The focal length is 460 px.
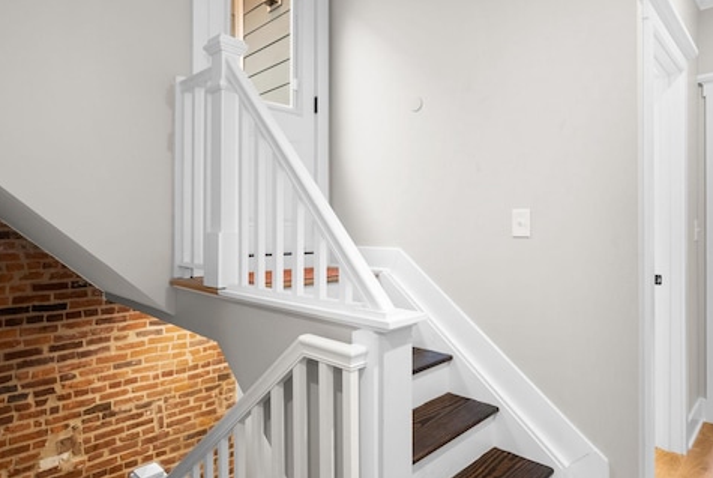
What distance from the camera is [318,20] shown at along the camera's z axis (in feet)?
9.65

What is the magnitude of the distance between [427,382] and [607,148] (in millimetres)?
1291

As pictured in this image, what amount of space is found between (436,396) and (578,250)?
3.10 ft

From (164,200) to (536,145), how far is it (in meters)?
1.72

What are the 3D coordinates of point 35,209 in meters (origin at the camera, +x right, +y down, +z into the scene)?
(-1.23, -0.11, 1.68)

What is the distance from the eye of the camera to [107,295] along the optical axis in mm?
2437

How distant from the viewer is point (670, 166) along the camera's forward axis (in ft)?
8.72

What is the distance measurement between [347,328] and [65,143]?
1.37m

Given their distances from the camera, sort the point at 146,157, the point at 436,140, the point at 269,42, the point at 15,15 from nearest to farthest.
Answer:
the point at 15,15
the point at 146,157
the point at 436,140
the point at 269,42

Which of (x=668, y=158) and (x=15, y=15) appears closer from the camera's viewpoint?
(x=15, y=15)

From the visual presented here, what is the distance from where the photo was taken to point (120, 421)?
3.14 metres

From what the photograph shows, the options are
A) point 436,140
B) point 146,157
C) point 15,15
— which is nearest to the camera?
point 15,15

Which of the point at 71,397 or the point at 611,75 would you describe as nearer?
the point at 611,75

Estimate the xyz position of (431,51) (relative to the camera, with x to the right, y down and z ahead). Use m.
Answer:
(0.40, -1.02, 2.44)

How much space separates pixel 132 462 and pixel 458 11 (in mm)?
3554

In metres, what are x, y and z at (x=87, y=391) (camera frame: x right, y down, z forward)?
(-1.78, 1.00, 2.98)

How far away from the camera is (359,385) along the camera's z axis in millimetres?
1241

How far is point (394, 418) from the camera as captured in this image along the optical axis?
1254 millimetres

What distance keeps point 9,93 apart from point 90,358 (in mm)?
1979

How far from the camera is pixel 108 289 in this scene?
89.6 inches

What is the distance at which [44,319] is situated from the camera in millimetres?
2776

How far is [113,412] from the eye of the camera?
10.2 ft

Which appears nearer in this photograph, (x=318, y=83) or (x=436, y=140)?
(x=436, y=140)
